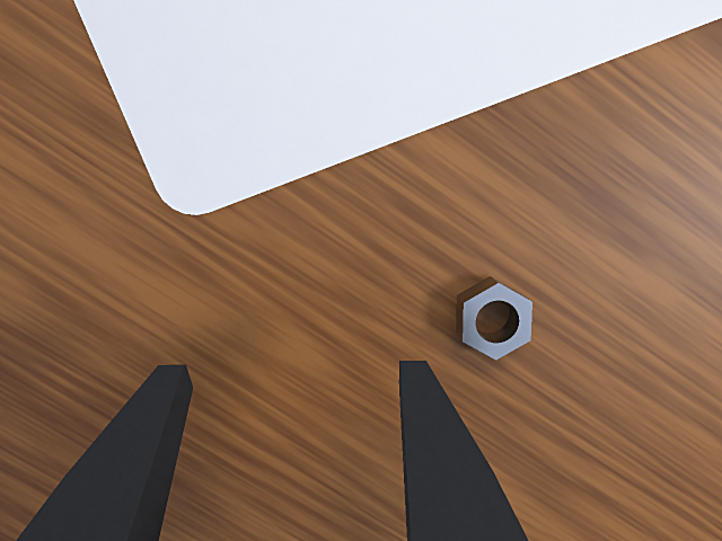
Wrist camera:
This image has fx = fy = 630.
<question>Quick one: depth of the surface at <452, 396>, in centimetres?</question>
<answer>18.8</answer>
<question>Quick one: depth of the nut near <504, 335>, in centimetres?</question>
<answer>17.9</answer>
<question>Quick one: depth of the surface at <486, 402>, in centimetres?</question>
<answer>18.9</answer>
